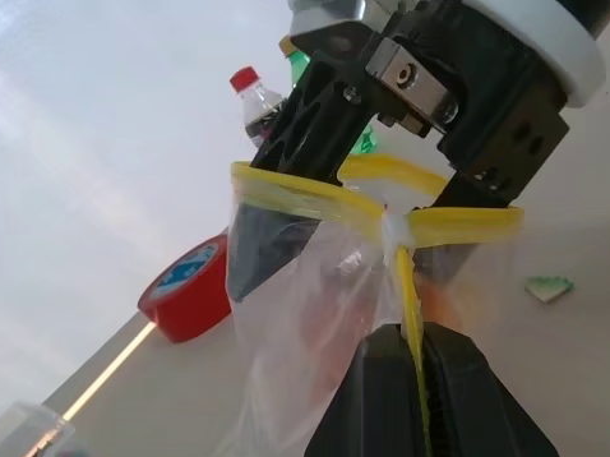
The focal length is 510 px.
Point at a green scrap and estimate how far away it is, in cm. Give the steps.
Position in the image: (549, 287)
Edges: (524, 288), (569, 291)
Size in the image = sqrt((569 - 524)**2 + (291 - 288)**2) = 45 px
Physical size ~ 2.2 cm
Distance = focal length * physical size / size in the image = 510 * 2.2 / 45 = 24.9 cm
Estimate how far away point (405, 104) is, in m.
0.14
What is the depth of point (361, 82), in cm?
14.3
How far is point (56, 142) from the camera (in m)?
0.72
